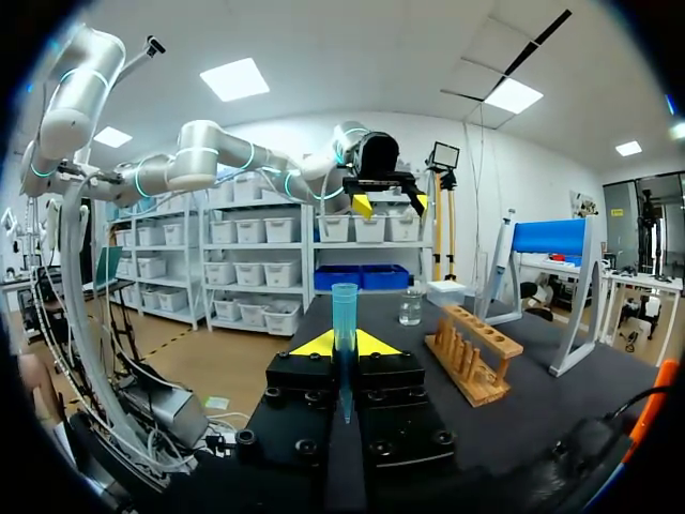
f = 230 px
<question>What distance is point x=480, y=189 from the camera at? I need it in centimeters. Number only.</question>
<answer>251.5</answer>
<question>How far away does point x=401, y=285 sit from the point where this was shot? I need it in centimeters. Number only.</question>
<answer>195.5</answer>
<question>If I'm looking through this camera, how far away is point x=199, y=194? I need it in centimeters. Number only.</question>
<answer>210.7</answer>
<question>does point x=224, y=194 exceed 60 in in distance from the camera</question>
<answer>yes</answer>
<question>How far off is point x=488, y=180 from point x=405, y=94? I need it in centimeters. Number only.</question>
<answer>156.0</answer>
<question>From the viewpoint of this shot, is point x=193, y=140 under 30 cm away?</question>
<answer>no</answer>
